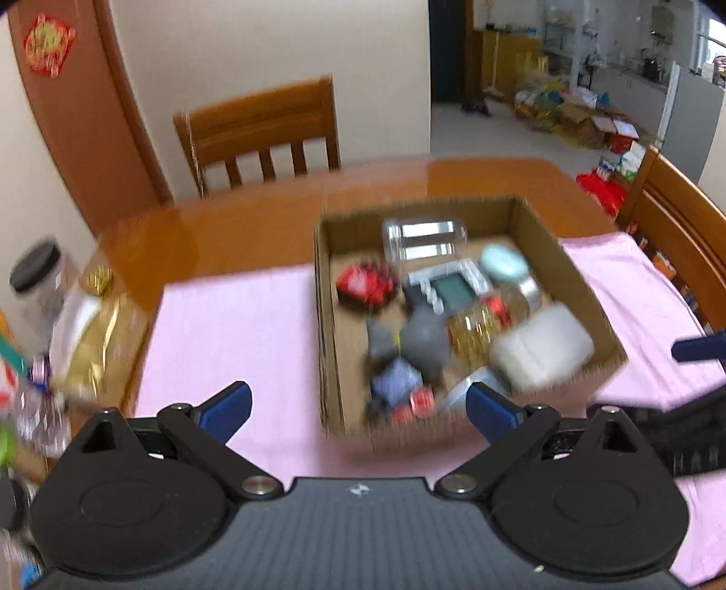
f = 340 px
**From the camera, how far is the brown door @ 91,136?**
110.7cm

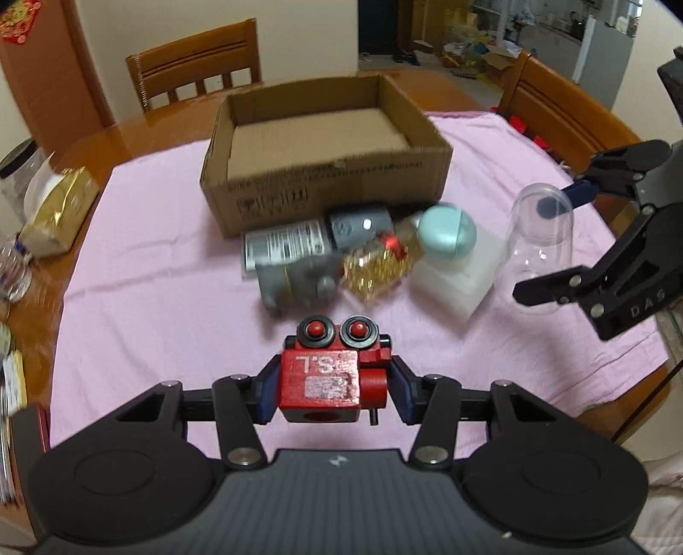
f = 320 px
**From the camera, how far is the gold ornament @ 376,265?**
25.8cm

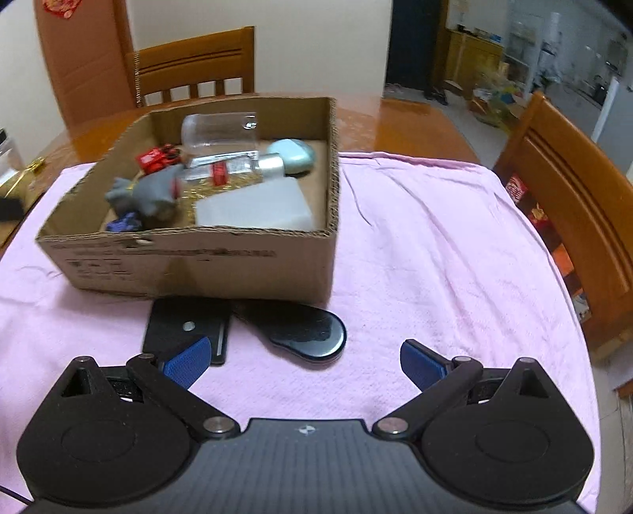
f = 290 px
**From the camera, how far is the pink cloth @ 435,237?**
26.1cm

